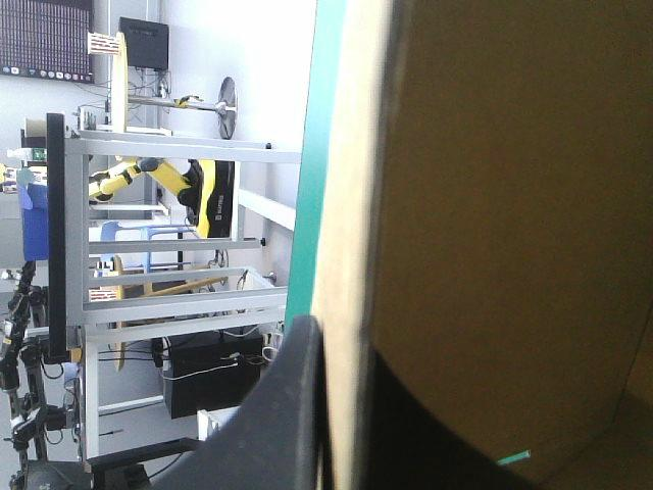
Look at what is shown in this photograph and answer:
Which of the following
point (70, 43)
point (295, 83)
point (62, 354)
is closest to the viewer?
point (62, 354)

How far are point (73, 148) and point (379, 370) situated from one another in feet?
6.46

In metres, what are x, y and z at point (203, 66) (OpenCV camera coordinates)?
(-0.986, -1.272, 4.208)

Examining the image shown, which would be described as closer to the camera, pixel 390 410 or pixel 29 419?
pixel 390 410

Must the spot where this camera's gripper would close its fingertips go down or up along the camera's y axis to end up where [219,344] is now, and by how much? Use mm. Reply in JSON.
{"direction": "down", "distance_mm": 733}

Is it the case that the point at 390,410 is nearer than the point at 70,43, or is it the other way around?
the point at 390,410

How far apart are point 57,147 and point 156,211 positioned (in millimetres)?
3407

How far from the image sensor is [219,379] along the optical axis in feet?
10.19

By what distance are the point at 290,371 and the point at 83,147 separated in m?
1.97

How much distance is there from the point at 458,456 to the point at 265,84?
3.09m

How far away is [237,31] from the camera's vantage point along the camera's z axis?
3.46 meters

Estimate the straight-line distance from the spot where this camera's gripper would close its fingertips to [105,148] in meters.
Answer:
1.96

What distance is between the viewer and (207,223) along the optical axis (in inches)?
145.27

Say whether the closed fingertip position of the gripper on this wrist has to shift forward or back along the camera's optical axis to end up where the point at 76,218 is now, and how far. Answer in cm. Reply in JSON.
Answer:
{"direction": "forward", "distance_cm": 173.0}

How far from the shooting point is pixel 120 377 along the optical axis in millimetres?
3514

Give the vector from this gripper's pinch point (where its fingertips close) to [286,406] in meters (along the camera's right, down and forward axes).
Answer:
(-0.007, -0.002, -0.041)

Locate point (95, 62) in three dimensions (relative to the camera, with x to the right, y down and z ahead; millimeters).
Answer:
(-2206, -1529, 4953)

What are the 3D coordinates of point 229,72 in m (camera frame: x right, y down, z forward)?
(-0.666, -1.050, 3.614)

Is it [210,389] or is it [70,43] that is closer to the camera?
[210,389]

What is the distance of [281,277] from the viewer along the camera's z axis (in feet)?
10.51

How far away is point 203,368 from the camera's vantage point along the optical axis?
3.06 metres

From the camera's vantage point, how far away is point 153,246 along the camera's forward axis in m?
3.47

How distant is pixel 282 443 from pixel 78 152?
6.492 ft

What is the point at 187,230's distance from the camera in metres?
4.34

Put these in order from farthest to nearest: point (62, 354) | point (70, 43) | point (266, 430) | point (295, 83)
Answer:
point (70, 43) → point (295, 83) → point (62, 354) → point (266, 430)

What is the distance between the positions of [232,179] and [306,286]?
3.07 meters

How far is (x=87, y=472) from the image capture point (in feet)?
6.08
